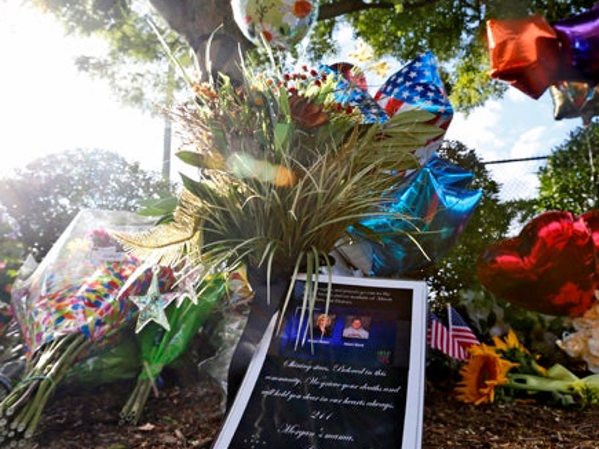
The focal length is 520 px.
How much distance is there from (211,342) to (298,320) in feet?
3.15

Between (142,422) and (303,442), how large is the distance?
104 cm

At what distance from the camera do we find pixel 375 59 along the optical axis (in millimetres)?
2028

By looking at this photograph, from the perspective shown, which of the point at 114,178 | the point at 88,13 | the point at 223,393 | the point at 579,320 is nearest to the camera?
the point at 223,393

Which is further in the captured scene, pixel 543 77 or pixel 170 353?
pixel 543 77

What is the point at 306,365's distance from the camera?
1333 mm

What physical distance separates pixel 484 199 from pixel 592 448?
2.59 m

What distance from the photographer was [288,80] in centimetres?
157

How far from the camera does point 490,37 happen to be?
3514 mm

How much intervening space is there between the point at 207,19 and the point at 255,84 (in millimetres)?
3340

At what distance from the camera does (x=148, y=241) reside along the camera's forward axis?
150cm

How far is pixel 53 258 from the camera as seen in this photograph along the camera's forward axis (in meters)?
2.18

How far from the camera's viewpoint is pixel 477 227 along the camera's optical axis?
3664 mm

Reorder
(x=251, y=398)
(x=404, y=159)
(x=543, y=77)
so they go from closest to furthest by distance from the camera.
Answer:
(x=251, y=398) → (x=404, y=159) → (x=543, y=77)

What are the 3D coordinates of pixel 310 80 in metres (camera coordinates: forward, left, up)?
(1.60, -0.03, 0.44)

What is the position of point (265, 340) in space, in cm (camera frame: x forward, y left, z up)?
(141, 9, -31)

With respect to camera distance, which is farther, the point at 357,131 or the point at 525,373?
the point at 525,373

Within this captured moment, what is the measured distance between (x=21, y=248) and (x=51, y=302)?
1.31m

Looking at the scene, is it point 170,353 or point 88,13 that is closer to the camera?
point 170,353

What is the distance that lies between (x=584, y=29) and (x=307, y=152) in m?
2.79

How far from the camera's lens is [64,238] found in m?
2.26

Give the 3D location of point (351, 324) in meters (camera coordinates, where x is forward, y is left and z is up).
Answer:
(1.38, -0.14, -0.26)

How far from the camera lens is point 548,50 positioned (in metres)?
3.36
